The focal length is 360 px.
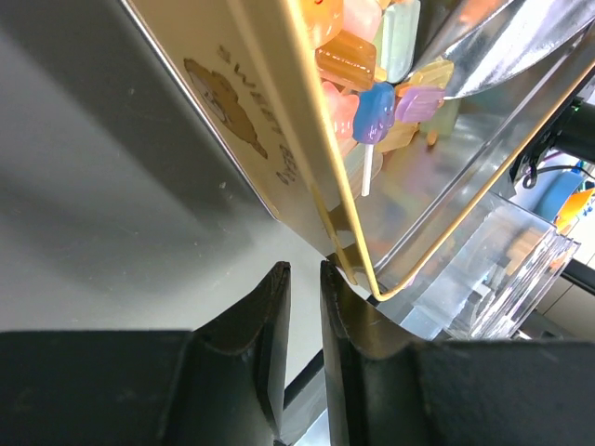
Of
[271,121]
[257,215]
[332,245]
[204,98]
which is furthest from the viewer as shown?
[257,215]

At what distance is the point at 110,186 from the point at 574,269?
4.865m

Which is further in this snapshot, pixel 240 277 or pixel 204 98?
pixel 240 277

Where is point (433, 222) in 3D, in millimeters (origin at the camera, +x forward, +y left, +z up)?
(148, -53, 0)

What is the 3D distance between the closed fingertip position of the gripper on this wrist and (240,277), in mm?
34

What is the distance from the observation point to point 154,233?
11.7 cm

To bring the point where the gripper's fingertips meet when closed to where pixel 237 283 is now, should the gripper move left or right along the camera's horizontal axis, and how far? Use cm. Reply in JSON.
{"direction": "left", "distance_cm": 3.1}

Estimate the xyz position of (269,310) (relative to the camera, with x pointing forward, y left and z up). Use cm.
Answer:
(9.3, 0.8, -2.2)

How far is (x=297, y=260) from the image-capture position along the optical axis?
0.195m

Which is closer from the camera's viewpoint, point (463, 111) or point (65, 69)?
point (65, 69)

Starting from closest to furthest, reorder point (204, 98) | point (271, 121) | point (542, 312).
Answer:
1. point (271, 121)
2. point (204, 98)
3. point (542, 312)

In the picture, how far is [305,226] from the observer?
124 mm

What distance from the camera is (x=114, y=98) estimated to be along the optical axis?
86mm

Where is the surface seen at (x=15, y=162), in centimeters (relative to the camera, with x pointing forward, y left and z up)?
(7.8, 6.3, 1.3)

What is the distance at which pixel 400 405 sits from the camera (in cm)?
3.5

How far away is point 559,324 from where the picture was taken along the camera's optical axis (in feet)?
13.569

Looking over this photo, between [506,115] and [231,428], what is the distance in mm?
167

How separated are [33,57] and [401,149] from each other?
140 millimetres

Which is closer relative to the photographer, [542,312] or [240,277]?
[240,277]

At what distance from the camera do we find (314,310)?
0.830 feet

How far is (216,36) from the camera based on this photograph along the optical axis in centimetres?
6.4

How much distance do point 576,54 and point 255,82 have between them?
0.174 meters

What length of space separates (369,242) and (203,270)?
0.068 m

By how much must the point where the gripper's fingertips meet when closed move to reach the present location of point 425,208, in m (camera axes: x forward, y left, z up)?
(0.001, -0.050, 0.025)

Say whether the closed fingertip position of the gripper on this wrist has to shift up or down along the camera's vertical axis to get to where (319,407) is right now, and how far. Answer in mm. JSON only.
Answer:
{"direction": "down", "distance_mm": 187}

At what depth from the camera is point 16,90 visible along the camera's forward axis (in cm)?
7.2

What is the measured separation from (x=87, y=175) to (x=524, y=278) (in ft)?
0.631
